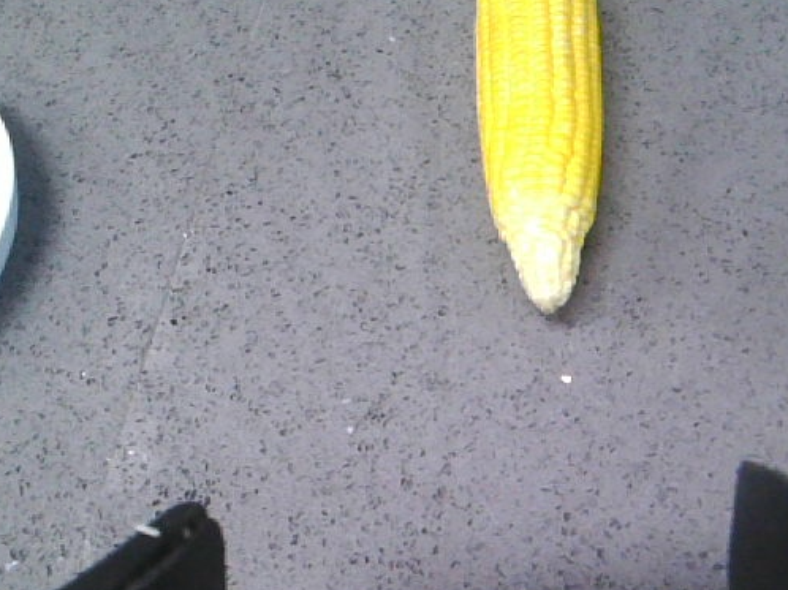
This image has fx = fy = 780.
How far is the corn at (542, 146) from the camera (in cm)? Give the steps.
Actual size ≈ 4.5 cm
Edge pixels: (480, 146), (602, 146)
Size in pixels = 602 - 480 = 122 px
Depth = focal length · actual size / size in pixels = 780 · 4.5 / 122 = 28.8 cm
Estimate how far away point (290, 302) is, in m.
0.29
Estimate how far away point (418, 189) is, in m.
0.32
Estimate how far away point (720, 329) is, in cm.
28.3
